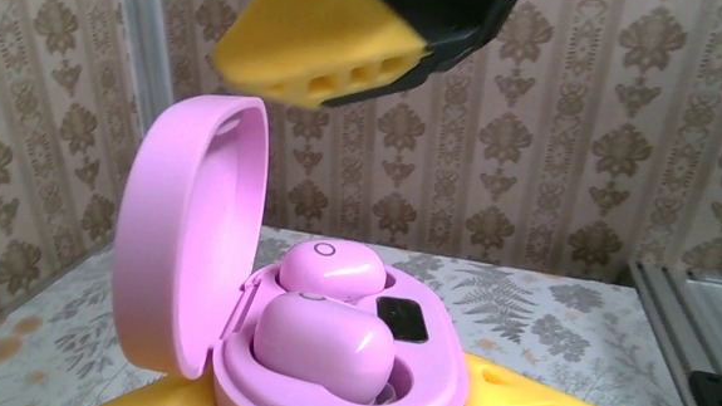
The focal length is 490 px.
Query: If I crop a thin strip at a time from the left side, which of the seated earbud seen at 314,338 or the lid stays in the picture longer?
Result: The seated earbud.
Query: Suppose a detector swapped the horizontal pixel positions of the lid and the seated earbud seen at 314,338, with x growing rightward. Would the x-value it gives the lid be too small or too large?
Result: Too large.
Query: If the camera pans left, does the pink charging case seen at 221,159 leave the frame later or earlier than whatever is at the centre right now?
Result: Later.
